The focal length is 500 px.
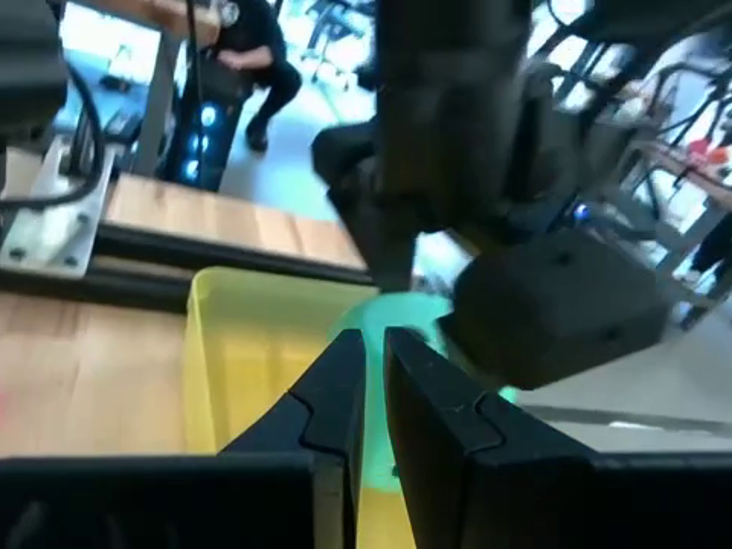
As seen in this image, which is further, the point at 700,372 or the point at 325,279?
the point at 700,372

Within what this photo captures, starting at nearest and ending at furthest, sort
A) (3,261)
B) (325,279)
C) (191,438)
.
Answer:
(191,438) → (3,261) → (325,279)

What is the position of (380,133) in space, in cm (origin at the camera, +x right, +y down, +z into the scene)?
(0.5, -5.4, 18.9)

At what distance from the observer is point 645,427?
2129mm

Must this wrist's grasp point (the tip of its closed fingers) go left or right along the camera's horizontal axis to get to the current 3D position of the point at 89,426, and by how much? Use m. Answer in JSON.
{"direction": "left", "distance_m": 0.151}

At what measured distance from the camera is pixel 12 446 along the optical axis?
23.0 cm

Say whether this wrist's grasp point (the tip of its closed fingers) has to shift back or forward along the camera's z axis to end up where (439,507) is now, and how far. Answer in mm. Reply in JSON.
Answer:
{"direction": "back", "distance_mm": 36}

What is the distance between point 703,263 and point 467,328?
3661mm

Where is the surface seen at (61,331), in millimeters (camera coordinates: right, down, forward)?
(-187, 35, 293)

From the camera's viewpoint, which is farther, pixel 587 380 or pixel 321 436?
pixel 587 380

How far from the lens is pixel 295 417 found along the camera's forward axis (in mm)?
67

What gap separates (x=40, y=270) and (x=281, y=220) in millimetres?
253

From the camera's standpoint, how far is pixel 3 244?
296 millimetres

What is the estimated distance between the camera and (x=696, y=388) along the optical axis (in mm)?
2626

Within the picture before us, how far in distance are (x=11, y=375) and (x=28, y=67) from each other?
163 millimetres

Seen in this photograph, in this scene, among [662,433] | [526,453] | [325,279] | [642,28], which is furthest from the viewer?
[662,433]

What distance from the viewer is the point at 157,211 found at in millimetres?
434

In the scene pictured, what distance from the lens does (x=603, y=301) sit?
147mm

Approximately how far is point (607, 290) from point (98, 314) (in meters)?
0.298

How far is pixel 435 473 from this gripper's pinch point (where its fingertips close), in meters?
0.037

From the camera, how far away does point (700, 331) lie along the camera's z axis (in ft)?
10.780

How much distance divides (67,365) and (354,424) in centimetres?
27.2

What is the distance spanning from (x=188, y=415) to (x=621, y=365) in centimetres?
262.7

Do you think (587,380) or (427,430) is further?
(587,380)

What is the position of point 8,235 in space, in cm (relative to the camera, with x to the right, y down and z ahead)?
(-23.0, -2.5, 30.3)

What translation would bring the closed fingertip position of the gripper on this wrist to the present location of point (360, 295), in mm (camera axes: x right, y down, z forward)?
(-8, -3, 244)

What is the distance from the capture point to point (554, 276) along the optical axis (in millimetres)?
151
